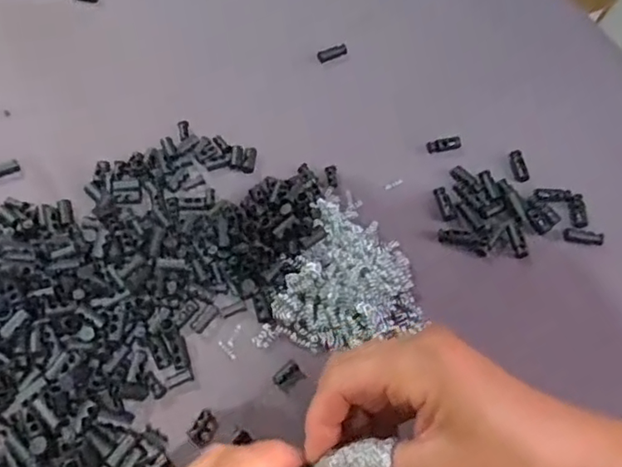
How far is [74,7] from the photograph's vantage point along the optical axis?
0.517 meters

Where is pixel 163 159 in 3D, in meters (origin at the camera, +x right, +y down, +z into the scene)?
(-0.107, -0.054, 0.416)

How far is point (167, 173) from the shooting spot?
414mm

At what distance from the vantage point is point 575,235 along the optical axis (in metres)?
0.401

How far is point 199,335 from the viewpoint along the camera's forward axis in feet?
1.166

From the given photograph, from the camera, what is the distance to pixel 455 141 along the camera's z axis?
1.435 ft

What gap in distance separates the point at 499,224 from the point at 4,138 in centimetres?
37.0

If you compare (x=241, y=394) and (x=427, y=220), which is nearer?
(x=241, y=394)

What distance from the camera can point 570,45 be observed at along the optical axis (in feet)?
2.204

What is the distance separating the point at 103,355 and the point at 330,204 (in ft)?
0.573

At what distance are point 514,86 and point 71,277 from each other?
25.40 inches

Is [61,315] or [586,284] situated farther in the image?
[586,284]

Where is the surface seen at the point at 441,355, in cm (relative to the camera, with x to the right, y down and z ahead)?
(5.5, 5.1, 24.3)

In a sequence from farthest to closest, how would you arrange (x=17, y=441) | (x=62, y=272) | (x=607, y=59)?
(x=607, y=59) > (x=62, y=272) > (x=17, y=441)

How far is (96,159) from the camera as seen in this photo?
423 millimetres

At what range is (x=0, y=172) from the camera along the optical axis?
41.4 centimetres

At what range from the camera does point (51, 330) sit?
0.341 metres

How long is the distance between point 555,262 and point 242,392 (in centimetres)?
22.6

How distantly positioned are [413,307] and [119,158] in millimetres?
235

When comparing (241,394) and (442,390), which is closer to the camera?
(442,390)

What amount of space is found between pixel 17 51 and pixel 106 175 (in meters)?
0.172

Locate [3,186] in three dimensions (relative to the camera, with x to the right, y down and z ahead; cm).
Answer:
(-21.9, -3.3, 41.0)

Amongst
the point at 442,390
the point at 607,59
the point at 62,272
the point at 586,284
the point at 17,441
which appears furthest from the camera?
the point at 607,59
